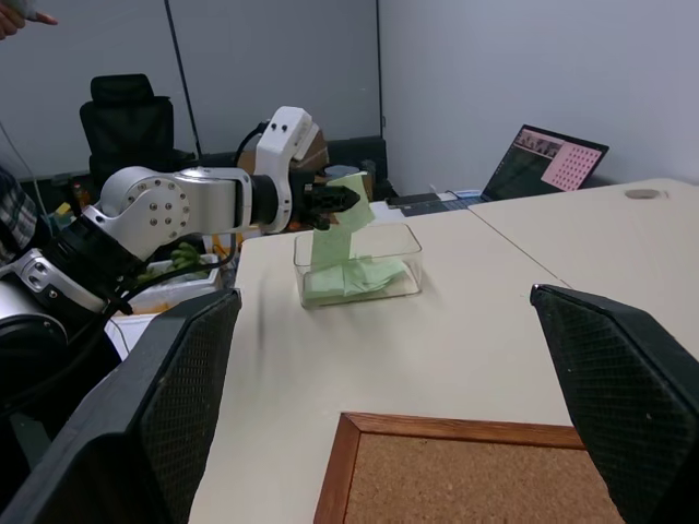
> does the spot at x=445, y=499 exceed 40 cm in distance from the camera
no
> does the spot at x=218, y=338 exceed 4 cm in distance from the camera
yes
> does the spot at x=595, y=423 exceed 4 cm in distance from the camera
yes
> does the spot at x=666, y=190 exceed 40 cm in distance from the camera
yes
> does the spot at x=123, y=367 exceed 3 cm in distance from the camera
yes
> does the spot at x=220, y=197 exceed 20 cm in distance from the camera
yes
